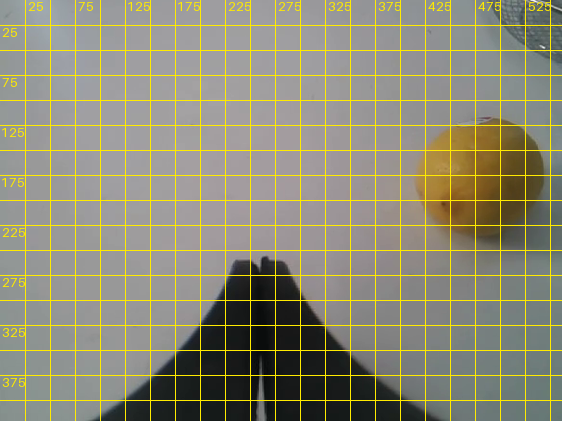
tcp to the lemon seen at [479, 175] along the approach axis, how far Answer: 100 millimeters.
